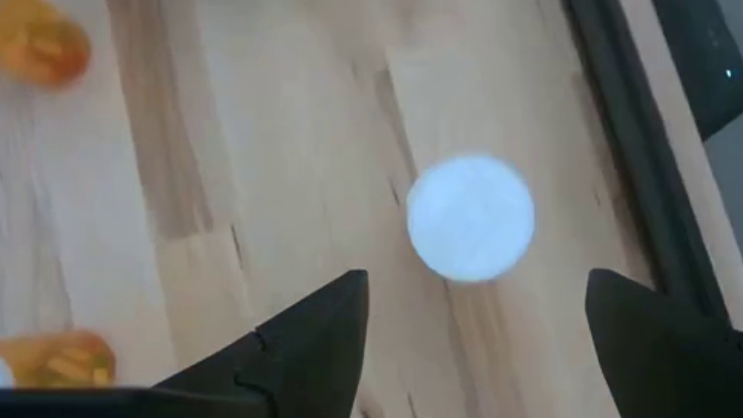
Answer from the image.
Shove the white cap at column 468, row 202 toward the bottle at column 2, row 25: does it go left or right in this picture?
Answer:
left
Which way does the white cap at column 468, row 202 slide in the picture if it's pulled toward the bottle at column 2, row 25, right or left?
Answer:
left
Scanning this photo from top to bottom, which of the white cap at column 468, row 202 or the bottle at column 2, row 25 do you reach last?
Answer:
the white cap
